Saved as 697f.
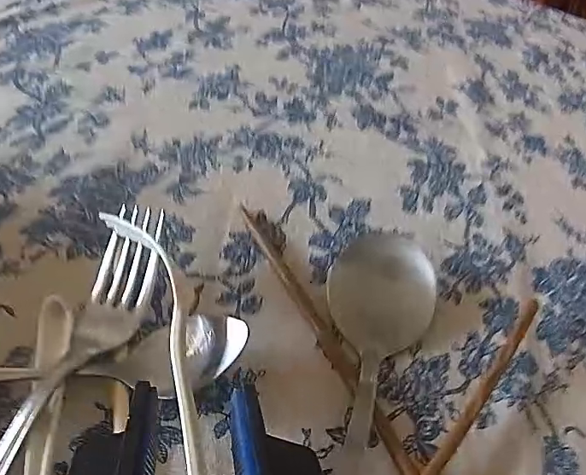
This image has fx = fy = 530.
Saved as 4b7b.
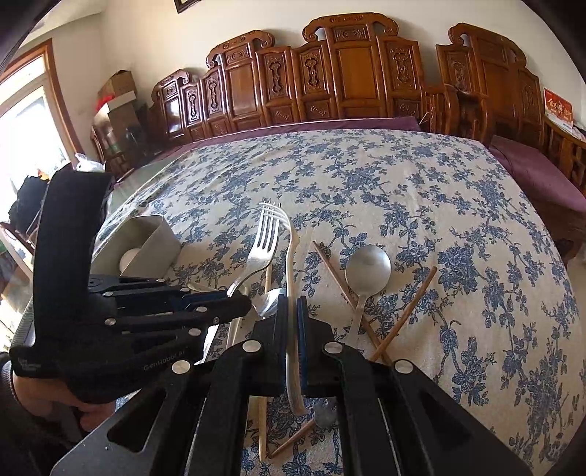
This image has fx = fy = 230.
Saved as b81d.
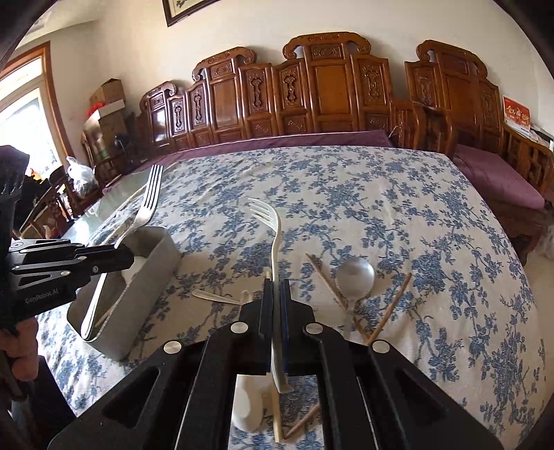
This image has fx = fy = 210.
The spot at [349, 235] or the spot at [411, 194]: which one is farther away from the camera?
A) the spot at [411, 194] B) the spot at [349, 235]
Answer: A
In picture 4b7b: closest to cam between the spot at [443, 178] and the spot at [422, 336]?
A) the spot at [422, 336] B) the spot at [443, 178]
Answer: A
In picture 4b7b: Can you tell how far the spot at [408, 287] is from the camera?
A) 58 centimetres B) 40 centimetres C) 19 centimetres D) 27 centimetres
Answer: C
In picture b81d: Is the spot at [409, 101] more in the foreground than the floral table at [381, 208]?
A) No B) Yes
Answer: A
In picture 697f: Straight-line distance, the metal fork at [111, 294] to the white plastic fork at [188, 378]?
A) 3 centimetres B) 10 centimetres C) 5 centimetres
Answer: C
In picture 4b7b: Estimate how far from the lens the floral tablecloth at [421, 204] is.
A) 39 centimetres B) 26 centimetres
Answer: B
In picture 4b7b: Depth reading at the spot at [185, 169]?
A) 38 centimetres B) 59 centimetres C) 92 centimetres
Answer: B
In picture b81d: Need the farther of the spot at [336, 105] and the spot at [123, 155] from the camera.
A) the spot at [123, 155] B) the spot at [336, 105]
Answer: A
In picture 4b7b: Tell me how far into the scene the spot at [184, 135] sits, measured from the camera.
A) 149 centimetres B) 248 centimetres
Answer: A
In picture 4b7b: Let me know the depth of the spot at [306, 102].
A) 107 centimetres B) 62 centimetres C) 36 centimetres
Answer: A
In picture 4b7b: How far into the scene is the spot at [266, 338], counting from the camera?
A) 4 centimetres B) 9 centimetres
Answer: B
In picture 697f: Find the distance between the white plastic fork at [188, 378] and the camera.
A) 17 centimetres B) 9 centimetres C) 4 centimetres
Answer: A
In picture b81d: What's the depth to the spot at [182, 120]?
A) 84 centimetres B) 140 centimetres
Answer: B
